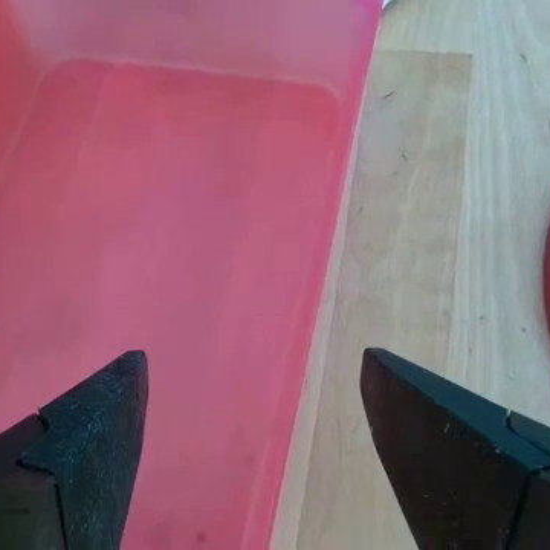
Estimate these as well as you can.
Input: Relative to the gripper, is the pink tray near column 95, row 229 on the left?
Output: yep
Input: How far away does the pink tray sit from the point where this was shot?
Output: 24 cm
